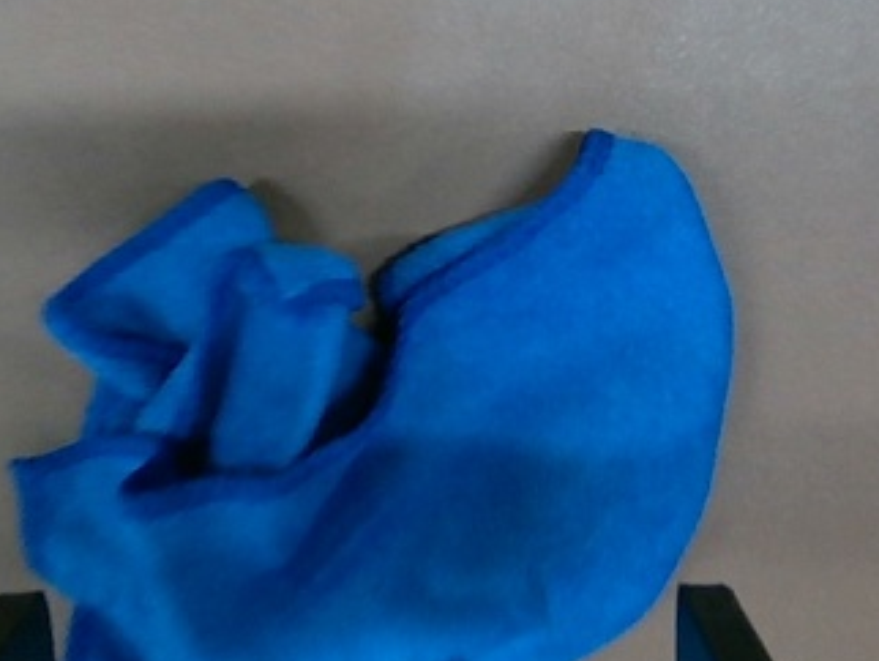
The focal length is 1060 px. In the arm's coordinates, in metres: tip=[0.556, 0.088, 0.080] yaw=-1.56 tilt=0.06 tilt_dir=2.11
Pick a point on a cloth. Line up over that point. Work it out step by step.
Cloth: pixel (429, 490)
Where the gripper would land: (396, 458)
Gap right in the picture ≈ 0.008 m
Gap up in the picture ≈ -0.006 m
Picture right, in the arm's axes = (cos(yaw), sin(yaw)) = (cos(-1.56), sin(-1.56)) = (0.011, -1.000)
Picture up, in the arm's axes = (-sin(yaw), cos(yaw)) = (1.000, 0.011)
Move = gap right * picture right + gap up * picture up = 0.008 * (0.011, -1.000) + (-0.006) * (1.000, 0.011) = (-0.006, -0.008) m
New position = tip + move = (0.556, 0.088) + (-0.006, -0.008) = (0.550, 0.080) m
Length of the move = sqrt((-0.006)^2 + (-0.008)^2) = 0.010 m
Lined up before the move (within 0.02 m)? 0.010 < 0.02, so yes
